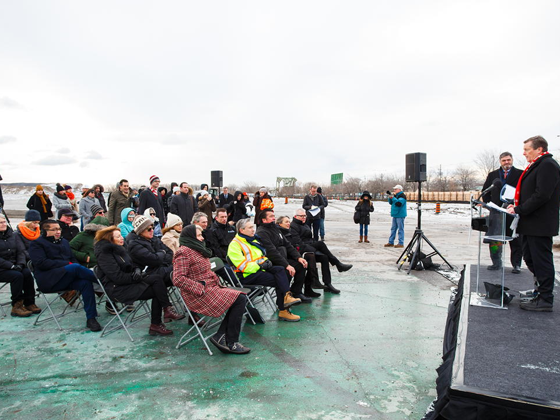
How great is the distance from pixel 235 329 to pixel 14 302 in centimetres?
322

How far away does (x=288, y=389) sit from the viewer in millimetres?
2823

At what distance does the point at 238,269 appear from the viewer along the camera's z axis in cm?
448

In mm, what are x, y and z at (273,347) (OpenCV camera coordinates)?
(-66, 1411, 3638)

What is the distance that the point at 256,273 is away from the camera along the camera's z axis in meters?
4.48

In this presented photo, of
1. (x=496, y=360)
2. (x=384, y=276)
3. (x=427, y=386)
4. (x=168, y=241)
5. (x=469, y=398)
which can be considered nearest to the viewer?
(x=469, y=398)

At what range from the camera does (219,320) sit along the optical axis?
4.45 metres

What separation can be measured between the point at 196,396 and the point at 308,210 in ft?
26.1

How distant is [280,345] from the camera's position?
12.1ft

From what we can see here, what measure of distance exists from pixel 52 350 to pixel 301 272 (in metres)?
3.04

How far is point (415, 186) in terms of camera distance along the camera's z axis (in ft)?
249

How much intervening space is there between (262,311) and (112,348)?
190 centimetres

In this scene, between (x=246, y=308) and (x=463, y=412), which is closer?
(x=463, y=412)

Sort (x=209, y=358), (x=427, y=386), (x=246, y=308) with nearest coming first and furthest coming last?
1. (x=427, y=386)
2. (x=209, y=358)
3. (x=246, y=308)

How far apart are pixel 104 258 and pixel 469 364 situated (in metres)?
3.63

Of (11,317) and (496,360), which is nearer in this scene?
(496,360)

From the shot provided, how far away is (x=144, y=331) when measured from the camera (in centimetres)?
413

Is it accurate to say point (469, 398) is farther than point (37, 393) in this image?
No

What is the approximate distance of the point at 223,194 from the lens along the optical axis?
1109 centimetres

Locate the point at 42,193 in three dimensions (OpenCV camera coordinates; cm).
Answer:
(-578, -40, 881)

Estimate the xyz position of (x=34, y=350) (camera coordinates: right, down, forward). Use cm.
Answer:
(-246, 141, 363)

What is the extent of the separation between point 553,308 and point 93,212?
7.65m

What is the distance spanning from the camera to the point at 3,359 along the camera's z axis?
3448mm
